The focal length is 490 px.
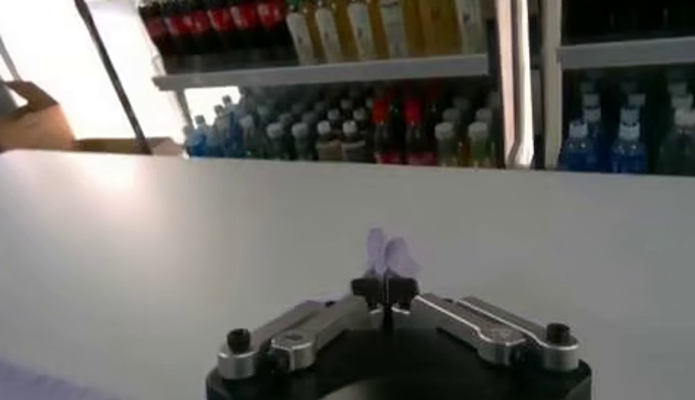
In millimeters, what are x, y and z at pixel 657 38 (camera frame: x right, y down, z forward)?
(466, -242, 696)

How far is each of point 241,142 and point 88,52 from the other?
1.54 m

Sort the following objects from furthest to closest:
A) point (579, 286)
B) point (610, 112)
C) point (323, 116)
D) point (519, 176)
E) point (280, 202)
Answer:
point (323, 116) > point (610, 112) > point (280, 202) > point (519, 176) > point (579, 286)

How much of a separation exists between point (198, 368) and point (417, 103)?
32.07 inches

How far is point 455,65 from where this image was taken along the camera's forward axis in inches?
33.61

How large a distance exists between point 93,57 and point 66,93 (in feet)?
1.30

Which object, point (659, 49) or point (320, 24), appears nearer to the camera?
point (659, 49)

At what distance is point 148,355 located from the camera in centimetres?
29.7

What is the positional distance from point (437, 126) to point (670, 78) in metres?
0.43

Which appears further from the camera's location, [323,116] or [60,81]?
[60,81]

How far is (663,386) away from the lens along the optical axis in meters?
0.20

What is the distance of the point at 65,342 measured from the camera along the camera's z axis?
32.6 cm

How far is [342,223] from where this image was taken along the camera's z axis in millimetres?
363

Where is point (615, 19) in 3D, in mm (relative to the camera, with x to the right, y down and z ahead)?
(424, -285, 736)

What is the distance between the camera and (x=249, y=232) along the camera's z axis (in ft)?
1.26

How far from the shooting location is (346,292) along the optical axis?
30.1cm

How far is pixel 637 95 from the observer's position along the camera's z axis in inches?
34.14
